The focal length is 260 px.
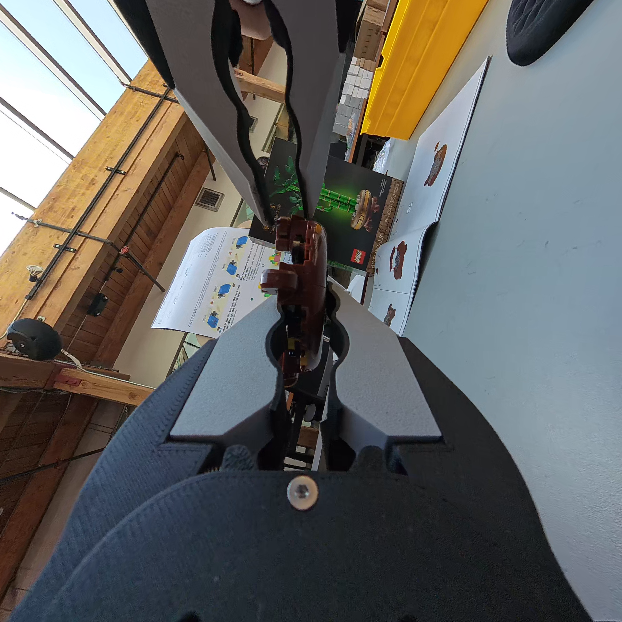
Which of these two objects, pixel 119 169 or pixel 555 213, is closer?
pixel 555 213

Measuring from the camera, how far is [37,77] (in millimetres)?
3044

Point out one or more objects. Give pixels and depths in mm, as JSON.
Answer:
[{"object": "grey table", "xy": [521, 269], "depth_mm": 183}, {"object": "brown lego assembly", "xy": [301, 286], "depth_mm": 105}]

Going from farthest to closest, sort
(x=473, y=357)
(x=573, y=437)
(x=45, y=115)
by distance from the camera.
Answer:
(x=45, y=115) > (x=473, y=357) > (x=573, y=437)

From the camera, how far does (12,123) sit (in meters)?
2.88

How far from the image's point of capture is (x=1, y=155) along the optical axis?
2820 millimetres

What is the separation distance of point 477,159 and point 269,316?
12.00 inches

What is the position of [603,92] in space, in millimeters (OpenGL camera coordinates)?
(178, 133, -159)

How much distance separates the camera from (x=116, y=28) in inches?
146.70

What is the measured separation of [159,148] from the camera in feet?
11.46

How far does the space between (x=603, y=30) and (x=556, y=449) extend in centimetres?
26.4

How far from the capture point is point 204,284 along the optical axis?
621 millimetres

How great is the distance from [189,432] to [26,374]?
319.1 centimetres

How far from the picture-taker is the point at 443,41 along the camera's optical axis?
1.317ft

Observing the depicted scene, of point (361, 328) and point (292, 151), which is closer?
point (361, 328)

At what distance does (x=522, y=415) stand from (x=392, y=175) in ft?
1.96

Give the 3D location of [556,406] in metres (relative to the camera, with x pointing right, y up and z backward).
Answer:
(0.129, -0.050, -0.138)

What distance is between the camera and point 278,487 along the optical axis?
0.168 feet
